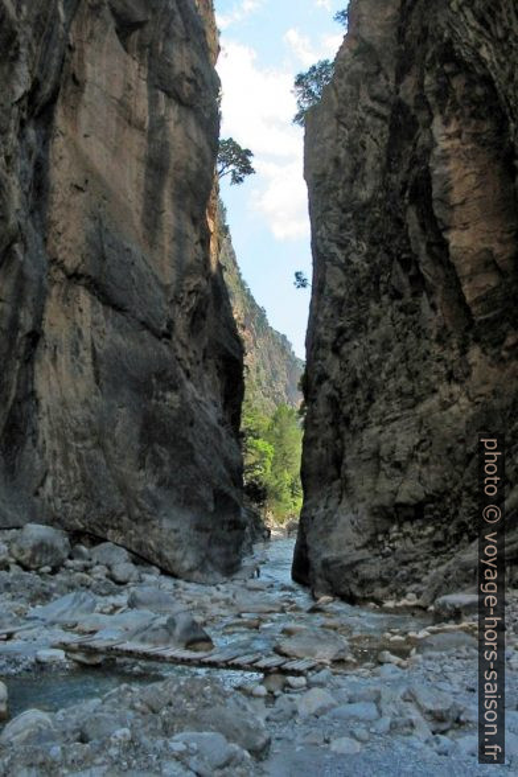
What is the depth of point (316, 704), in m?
5.164
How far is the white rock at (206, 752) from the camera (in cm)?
410.2
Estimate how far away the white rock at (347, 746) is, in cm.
431.2
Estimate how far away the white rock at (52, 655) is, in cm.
665.6
